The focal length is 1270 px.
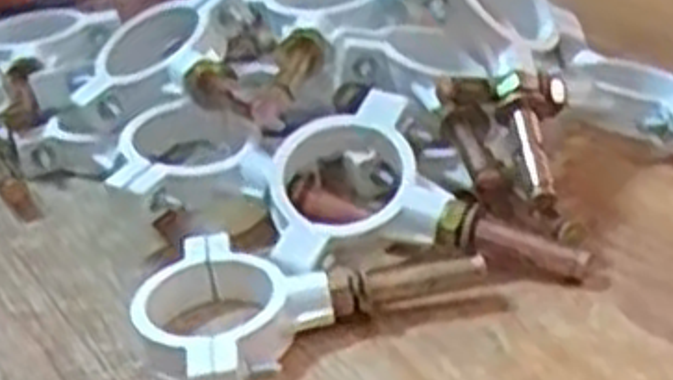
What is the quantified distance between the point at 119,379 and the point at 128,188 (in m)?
0.086

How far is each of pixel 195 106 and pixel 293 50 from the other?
2.33 inches

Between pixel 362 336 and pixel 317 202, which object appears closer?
pixel 362 336

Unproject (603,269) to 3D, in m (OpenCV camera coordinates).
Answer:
(0.098, 0.029, 0.466)

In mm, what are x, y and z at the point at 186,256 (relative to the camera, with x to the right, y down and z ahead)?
(-56, 25, 474)

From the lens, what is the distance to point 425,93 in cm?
54.3

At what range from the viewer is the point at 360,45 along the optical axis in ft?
1.818

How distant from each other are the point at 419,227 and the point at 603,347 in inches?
3.49

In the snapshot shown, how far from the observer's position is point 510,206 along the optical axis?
1.645ft

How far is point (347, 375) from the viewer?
1.427 ft

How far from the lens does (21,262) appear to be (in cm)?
52.9

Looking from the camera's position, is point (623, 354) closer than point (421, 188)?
Yes

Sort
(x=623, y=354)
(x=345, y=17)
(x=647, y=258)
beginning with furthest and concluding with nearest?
(x=345, y=17)
(x=647, y=258)
(x=623, y=354)

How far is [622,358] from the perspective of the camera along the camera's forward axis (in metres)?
0.421

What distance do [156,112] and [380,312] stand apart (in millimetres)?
152

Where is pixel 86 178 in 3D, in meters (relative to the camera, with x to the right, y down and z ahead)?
(-0.114, -0.005, 0.578)

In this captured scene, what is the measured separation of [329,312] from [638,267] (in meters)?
0.115

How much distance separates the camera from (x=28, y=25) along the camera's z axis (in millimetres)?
670

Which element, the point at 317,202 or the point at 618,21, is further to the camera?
the point at 618,21

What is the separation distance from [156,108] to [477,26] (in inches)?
5.77

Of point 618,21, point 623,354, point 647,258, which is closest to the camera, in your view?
point 623,354

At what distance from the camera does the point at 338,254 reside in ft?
1.556

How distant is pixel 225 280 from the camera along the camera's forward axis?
0.482 metres
